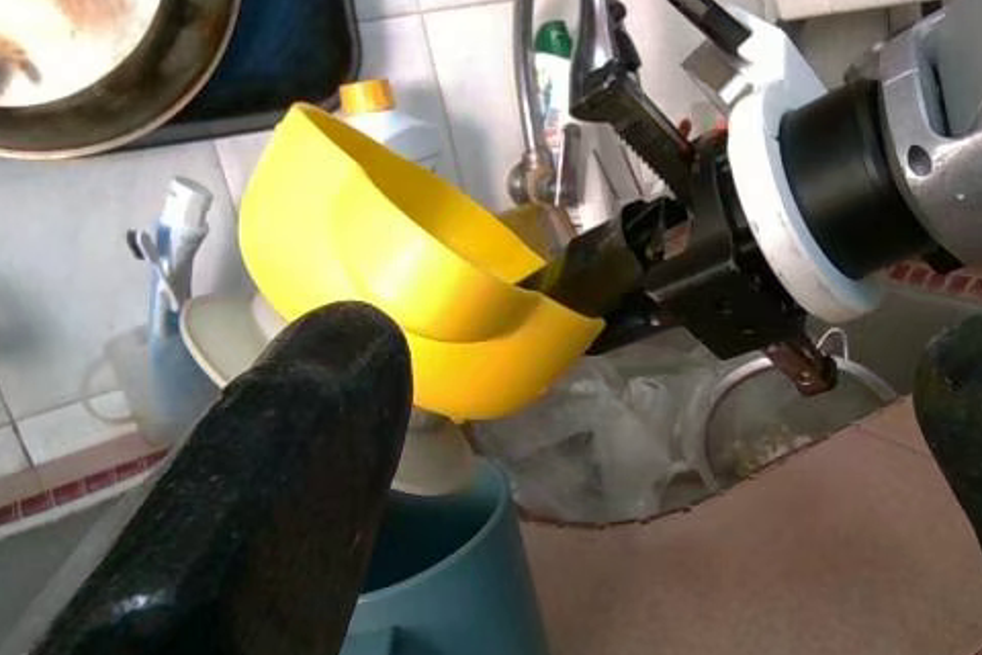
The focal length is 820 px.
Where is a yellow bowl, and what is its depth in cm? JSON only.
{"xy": [340, 220], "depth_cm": 20.6}
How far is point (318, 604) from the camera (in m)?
0.074
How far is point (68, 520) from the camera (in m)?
0.557
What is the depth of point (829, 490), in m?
0.413
